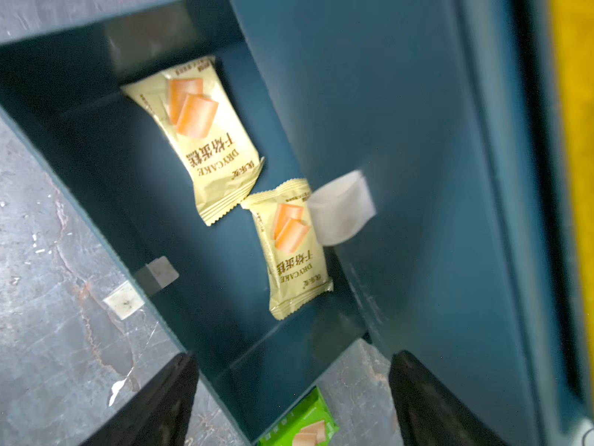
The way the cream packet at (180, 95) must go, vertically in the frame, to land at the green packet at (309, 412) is down.
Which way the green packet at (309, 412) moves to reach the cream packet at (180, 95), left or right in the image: left.
